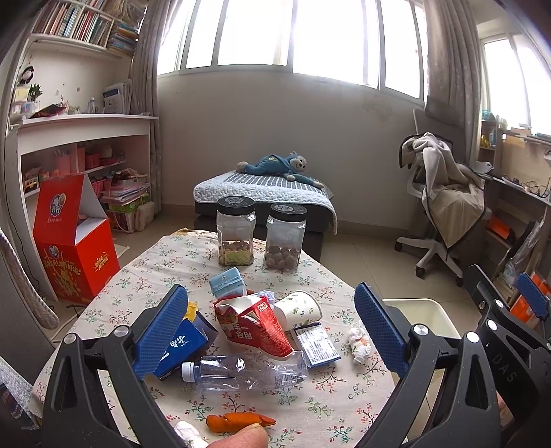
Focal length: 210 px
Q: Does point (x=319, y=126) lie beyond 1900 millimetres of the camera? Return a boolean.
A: False
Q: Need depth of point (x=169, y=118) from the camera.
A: 1222 millimetres
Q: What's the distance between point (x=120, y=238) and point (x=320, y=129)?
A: 1441 millimetres
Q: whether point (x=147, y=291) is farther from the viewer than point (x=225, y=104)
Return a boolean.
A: False
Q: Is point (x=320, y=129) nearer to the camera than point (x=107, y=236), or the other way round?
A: Point (x=107, y=236)
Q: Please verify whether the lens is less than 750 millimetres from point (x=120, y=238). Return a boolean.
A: False
